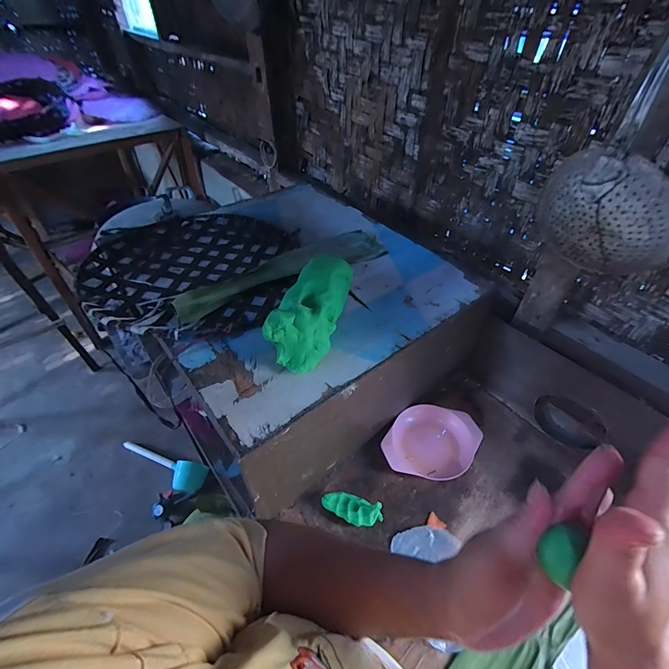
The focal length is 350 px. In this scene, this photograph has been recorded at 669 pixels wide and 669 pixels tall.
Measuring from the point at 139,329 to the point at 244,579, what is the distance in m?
0.375

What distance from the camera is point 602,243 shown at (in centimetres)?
47.3

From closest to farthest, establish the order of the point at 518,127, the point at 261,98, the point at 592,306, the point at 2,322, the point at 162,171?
1. the point at 518,127
2. the point at 592,306
3. the point at 261,98
4. the point at 162,171
5. the point at 2,322

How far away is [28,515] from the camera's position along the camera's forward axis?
1230mm

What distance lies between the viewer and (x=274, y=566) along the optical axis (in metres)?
0.283

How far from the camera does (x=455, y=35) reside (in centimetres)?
66.0

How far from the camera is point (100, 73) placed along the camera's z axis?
206.8 centimetres

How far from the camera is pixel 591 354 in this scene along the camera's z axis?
2.126ft

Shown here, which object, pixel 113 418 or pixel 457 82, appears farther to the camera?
pixel 113 418

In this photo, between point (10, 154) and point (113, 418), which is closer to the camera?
point (10, 154)

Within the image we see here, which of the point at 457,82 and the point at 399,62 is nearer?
the point at 457,82

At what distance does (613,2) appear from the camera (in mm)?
493

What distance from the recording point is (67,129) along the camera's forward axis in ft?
4.394

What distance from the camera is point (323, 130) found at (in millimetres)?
1057

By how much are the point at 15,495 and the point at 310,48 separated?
1740 millimetres

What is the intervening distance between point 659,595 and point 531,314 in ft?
1.840

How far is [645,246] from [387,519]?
533mm

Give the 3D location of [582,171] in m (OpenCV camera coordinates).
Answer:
(0.320, -0.210, 0.453)

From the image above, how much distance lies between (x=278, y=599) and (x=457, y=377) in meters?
0.604

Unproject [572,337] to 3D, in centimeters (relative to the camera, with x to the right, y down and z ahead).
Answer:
(45.3, 0.5, 67.0)

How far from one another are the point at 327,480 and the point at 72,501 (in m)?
1.211

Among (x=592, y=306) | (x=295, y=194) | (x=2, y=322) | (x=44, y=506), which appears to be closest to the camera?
(x=592, y=306)

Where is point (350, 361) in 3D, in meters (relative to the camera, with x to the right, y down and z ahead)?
(0.023, 0.039, 0.502)
